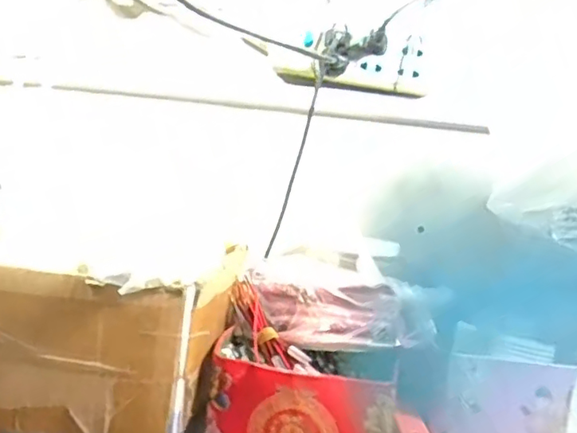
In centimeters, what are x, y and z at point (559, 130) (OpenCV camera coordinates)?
(25.6, -8.2, 54.7)

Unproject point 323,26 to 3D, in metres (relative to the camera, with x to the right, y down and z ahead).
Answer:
(0.040, -0.216, 0.658)

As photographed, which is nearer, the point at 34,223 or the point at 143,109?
the point at 34,223

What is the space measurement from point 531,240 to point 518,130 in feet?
0.379

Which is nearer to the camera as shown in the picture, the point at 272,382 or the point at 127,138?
the point at 272,382

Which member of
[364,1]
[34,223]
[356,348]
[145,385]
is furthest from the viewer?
[364,1]

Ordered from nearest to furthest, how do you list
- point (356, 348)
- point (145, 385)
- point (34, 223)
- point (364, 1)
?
1. point (145, 385)
2. point (356, 348)
3. point (34, 223)
4. point (364, 1)

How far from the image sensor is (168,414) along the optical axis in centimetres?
37.5

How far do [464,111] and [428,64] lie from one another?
6.7 cm

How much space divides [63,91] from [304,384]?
47.1cm

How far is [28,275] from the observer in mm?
363

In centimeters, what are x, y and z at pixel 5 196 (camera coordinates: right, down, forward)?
(-29.8, -2.1, 61.1)

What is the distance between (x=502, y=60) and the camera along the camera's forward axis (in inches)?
23.45

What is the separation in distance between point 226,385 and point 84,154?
368mm

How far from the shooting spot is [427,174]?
694mm

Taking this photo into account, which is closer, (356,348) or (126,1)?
(356,348)

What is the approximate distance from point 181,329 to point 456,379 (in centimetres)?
24.6

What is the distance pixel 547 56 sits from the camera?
0.563m

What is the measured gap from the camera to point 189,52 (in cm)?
68.6

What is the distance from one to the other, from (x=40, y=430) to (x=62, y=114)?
1.304ft

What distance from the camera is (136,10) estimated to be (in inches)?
27.27

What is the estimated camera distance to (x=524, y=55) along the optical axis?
579mm

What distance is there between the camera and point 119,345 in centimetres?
36.9
